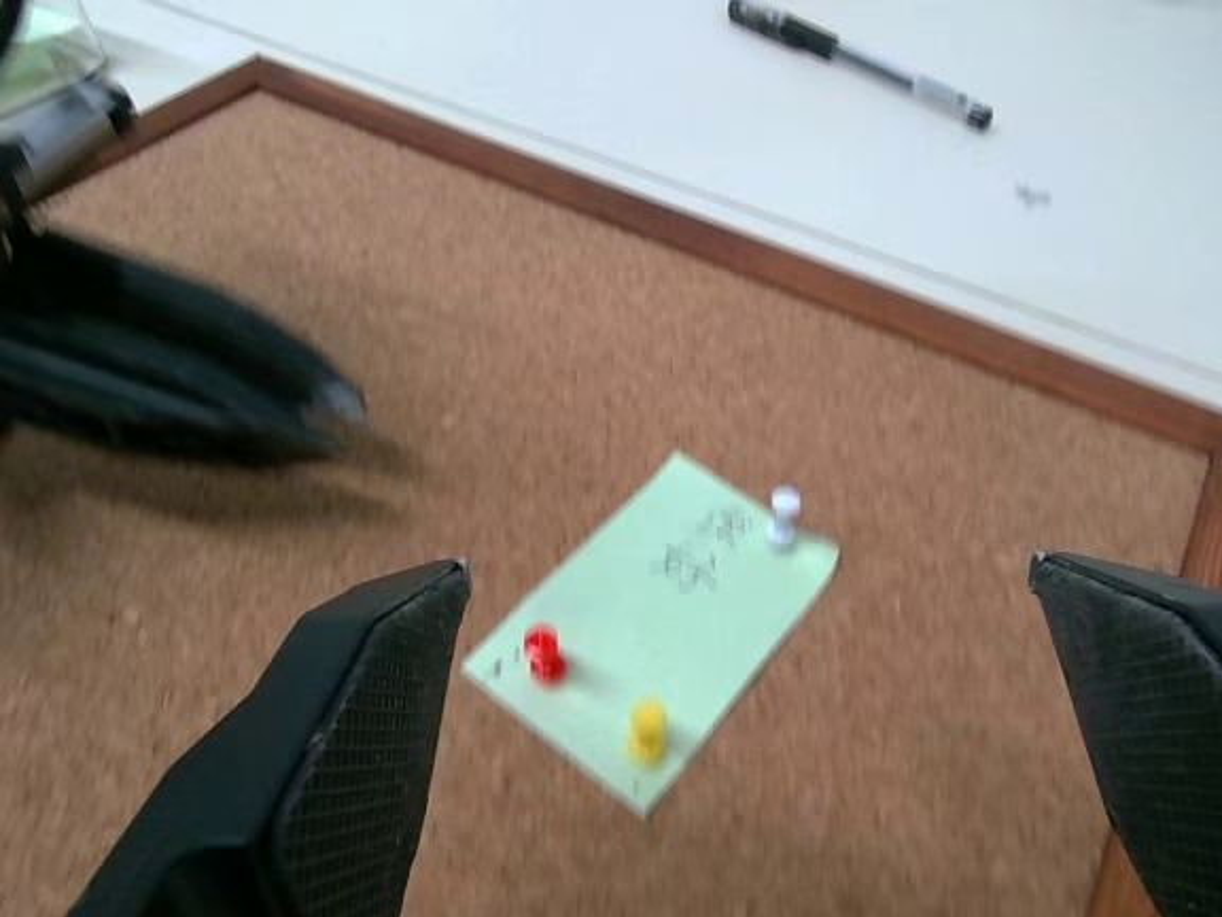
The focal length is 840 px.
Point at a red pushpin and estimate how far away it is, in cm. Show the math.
Position in the image: (539, 646)
Endpoints: (537, 626), (553, 684)
Size in pixels = √((553 − 537)² + (684 − 626)²) = 60 px
True size ≈ 1.2 cm
Distance = focal length × true size ÷ size in pixels = 840 × 1.2 ÷ 60 = 16.8 cm
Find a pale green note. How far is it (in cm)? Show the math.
Position in the image: (675, 599)
Endpoints: (575, 550), (746, 687)
Size in pixels = √((746 − 575)² + (687 − 550)²) = 219 px
True size ≈ 5.0 cm
Distance = focal length × true size ÷ size in pixels = 840 × 5.0 ÷ 219 = 19.2 cm
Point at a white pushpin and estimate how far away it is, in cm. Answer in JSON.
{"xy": [786, 497], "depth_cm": 18.7}
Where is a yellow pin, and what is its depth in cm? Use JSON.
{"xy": [648, 716], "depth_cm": 15.6}
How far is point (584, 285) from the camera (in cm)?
25.1
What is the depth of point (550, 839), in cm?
15.4
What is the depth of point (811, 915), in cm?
14.7
